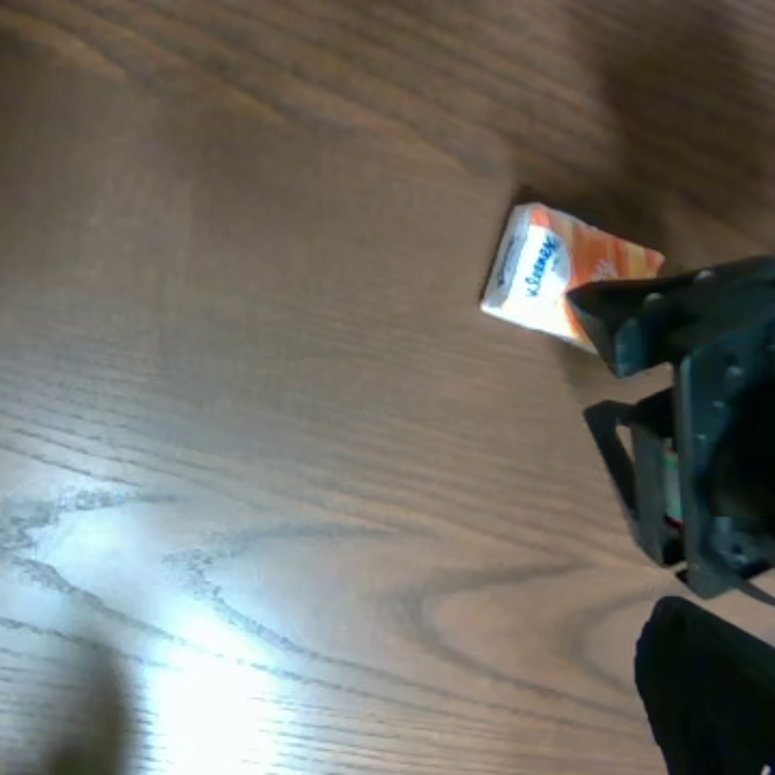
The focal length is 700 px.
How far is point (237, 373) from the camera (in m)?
0.331
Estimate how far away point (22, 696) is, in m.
0.333
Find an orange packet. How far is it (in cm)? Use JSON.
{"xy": [558, 255], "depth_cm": 31.1}
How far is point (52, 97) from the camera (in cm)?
30.3
